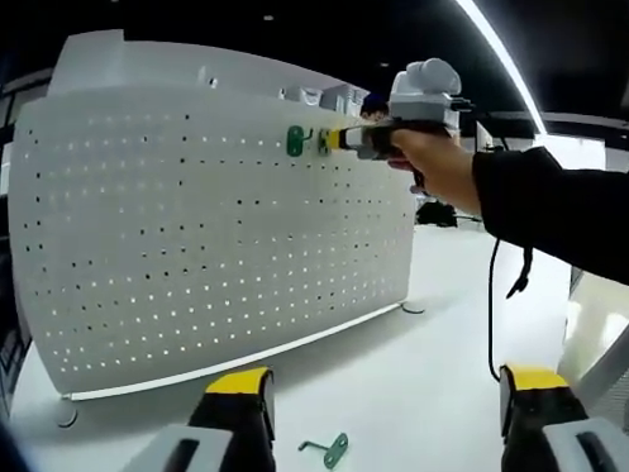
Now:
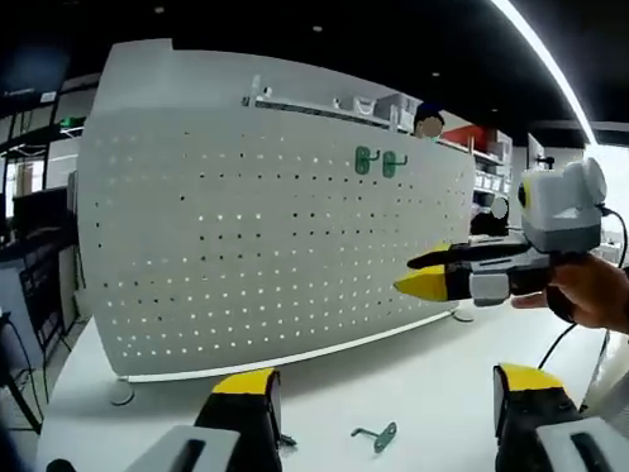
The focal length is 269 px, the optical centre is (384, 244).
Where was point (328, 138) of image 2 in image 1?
[258, 117]
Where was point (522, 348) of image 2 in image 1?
[478, 340]
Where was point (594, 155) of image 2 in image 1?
[543, 144]
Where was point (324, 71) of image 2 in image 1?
[272, 62]
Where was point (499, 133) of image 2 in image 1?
hidden
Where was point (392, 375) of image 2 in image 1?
[339, 377]
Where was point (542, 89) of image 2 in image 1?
[492, 80]
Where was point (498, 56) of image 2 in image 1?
[449, 47]
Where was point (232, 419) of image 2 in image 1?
on the gripper
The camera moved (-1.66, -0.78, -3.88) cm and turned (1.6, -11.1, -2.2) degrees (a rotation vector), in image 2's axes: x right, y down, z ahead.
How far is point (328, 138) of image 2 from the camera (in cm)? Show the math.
Same point in image 1: (258, 117)
Lens distortion: too large to triangulate
Depth ~ 35.5 cm
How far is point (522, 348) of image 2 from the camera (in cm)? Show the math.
Same point in image 1: (478, 340)
Lens distortion: too large to triangulate
Depth ~ 44.7 cm
